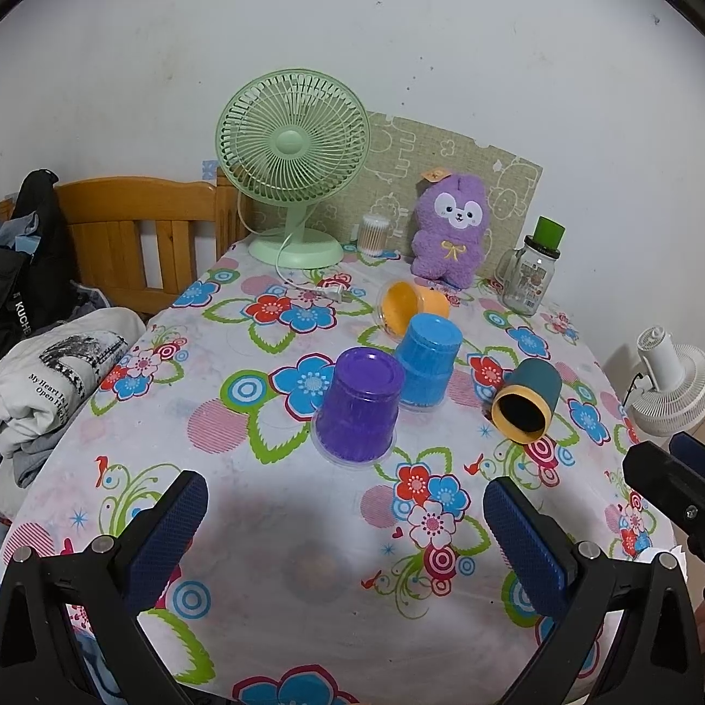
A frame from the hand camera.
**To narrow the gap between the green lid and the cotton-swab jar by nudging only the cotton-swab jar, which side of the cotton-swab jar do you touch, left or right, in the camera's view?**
left

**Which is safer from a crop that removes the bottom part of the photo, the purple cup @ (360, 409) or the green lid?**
the green lid

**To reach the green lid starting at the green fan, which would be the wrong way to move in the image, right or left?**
left

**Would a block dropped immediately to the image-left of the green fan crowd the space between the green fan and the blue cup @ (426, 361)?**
no

